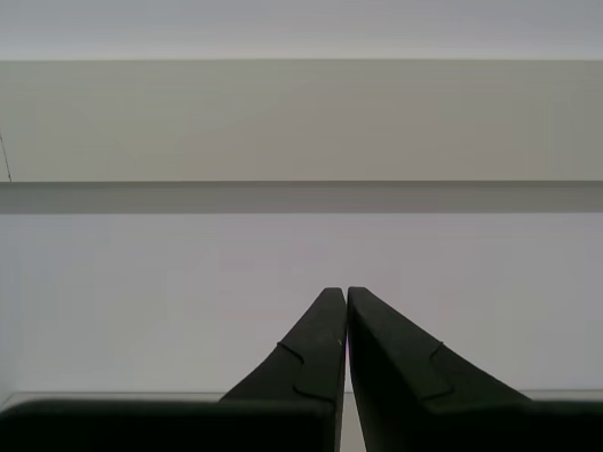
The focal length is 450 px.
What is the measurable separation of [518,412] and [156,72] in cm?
47.1

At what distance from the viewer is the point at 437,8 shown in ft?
1.460

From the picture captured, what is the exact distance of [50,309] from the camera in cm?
57.2

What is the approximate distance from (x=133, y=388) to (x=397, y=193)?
444 millimetres

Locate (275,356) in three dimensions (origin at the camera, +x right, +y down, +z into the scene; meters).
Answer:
(-0.004, 0.020, 0.067)

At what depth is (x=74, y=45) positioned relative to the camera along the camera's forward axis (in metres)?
0.444

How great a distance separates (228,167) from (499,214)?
32.9cm

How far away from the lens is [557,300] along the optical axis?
23.06 inches

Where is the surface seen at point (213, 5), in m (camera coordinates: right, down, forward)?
(-0.087, -0.218, 0.438)

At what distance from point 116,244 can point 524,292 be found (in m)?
0.523

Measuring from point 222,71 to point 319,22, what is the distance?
109 millimetres

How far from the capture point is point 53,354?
0.593 meters

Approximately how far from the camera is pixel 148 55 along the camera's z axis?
450mm

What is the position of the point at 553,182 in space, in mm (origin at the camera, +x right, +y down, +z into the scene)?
(298, -51, 531)

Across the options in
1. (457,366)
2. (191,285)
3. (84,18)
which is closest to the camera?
(457,366)

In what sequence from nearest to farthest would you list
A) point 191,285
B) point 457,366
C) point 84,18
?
point 457,366 < point 84,18 < point 191,285

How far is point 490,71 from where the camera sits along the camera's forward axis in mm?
457

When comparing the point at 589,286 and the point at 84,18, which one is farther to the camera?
the point at 589,286

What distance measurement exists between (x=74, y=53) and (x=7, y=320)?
1.190ft

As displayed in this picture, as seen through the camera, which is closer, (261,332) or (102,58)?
(102,58)

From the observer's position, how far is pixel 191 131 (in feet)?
1.531

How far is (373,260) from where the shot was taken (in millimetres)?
561
